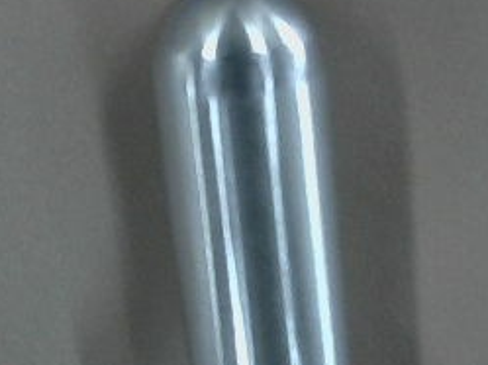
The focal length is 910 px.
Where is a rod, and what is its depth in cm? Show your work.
Pixel: (240, 83)
Endpoints: (179, 260), (335, 247)
Apparent size = √((335 − 179)² + (260 − 247)²) = 157 px
Actual size ≈ 2.4 cm
Depth = focal length × actual size / apparent size = 910 × 2.4 / 157 = 13.9 cm
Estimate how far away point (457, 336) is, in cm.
15.5
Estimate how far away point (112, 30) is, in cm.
13.9
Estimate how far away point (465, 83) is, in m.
0.141
